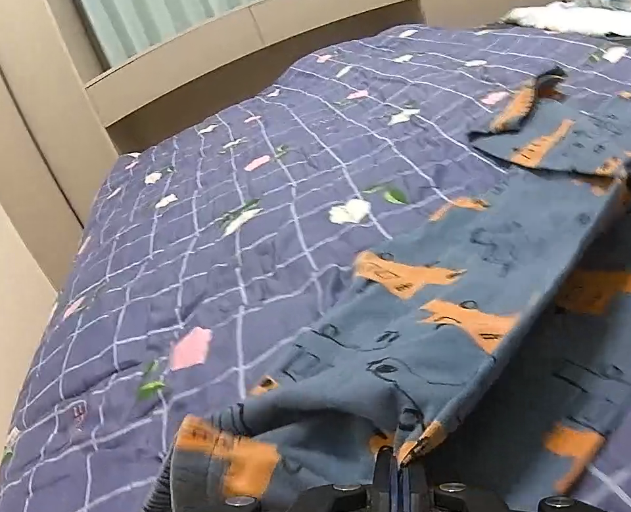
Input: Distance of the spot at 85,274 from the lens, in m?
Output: approx. 0.653 metres
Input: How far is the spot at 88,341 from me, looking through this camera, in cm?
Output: approx. 45.3 centimetres
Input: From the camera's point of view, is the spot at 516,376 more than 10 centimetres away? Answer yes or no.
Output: yes
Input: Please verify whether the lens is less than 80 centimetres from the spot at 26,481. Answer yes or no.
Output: yes
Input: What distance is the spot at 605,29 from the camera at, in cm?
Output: approx. 93.8 centimetres
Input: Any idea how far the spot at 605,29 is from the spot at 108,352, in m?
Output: approx. 1.184 metres
